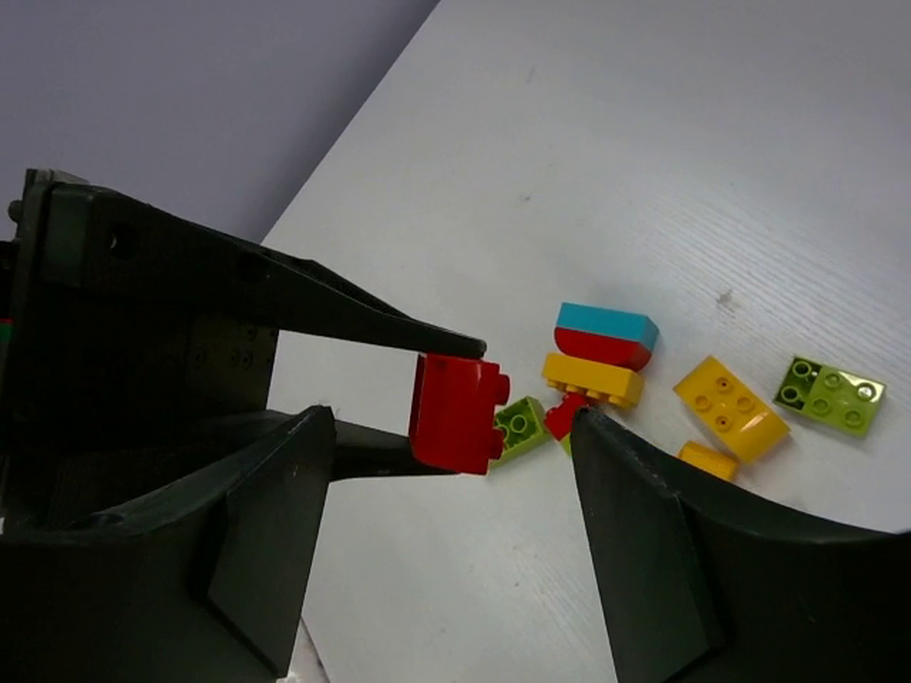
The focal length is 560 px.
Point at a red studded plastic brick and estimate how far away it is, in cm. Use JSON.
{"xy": [460, 392], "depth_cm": 16.0}
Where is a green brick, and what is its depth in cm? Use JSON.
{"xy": [827, 394], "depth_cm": 31.3}
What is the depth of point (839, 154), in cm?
36.0
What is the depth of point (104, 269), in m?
0.120
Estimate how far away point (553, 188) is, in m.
0.478
